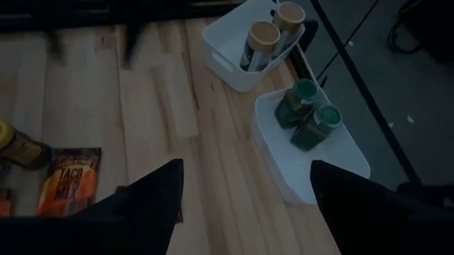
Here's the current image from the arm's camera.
For someone facing the camera, would it be right to tell them the yellow lid is on their right compared to the green jar @ (295, 106)?
Options: yes | no

yes

For the slowest grab of the yellow lid, should the gripper parked at the left or right edge of the picture be used?
Options: left | right

right

Looking at this photo, which side of the yellow-lidded jar @ (24, 151) holds the green jar @ (295, 106), right or left?
Options: left | right

right

Does a band rising from the image's bottom edge touch the green jar @ (295, 106) before it touches the yellow-lidded jar @ (24, 151)?
Options: yes | no

no

Treated as a south-up map, would the yellow-lidded jar @ (24, 151) lie to the south of the green jar @ (295, 106)?
Options: no | yes

no

